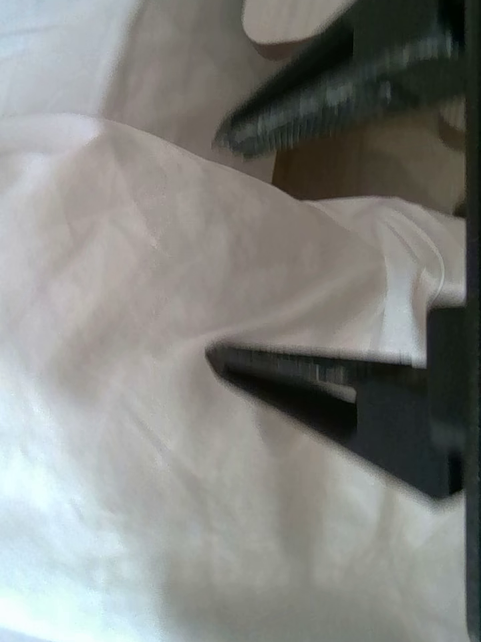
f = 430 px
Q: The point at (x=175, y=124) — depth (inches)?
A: 11.1 in
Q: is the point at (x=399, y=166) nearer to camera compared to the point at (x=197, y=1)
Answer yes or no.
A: no
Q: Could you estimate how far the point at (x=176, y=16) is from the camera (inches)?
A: 10.6 in
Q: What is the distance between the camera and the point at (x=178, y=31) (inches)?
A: 10.7 in
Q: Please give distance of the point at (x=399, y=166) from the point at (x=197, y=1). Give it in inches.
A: 21.7 in
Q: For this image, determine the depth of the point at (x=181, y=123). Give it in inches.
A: 11.2 in
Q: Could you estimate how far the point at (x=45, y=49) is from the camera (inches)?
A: 9.9 in
